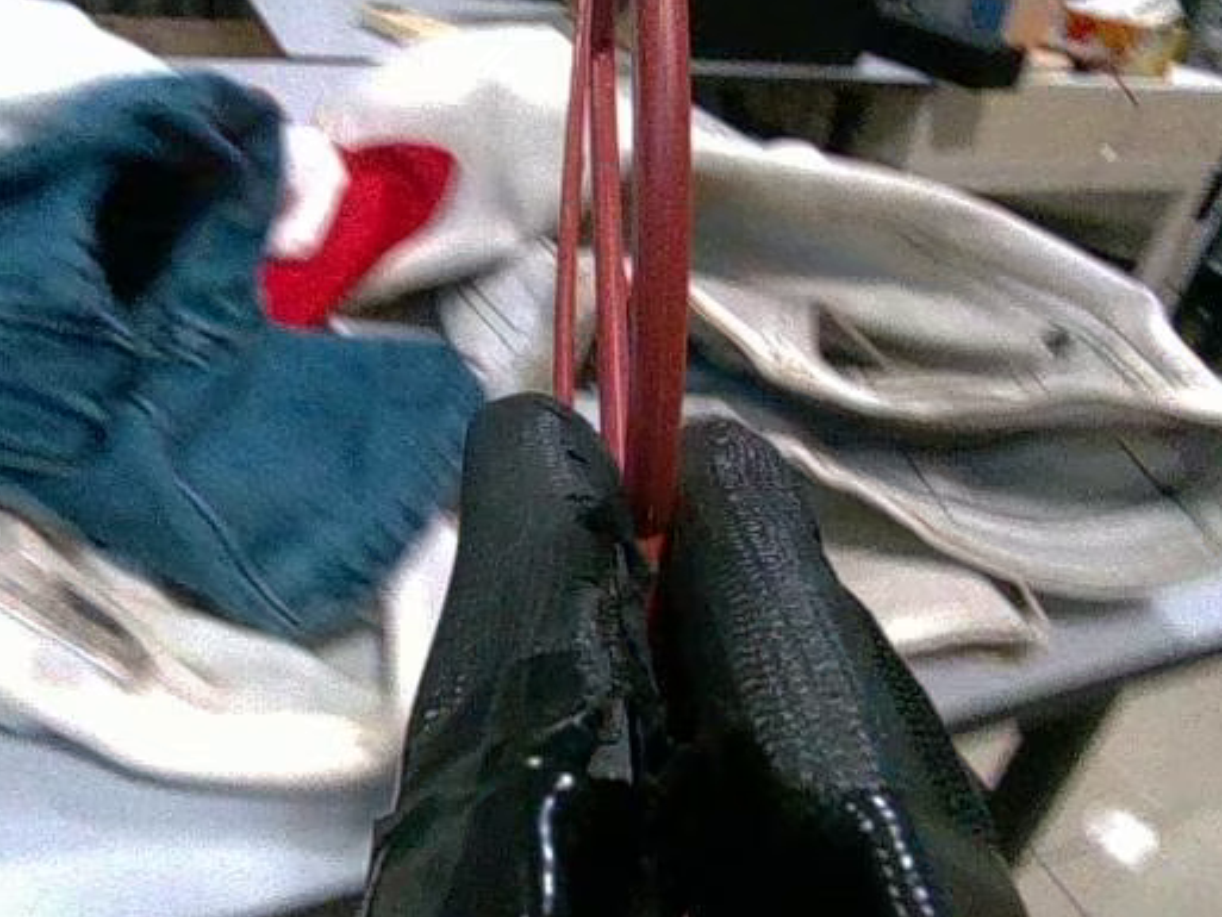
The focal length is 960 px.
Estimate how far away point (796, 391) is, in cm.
28.4
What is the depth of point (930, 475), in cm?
29.8
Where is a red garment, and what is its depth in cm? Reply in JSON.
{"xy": [396, 186], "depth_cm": 40.1}
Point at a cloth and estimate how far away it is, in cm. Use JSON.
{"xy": [63, 329], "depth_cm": 22.1}
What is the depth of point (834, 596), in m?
0.067
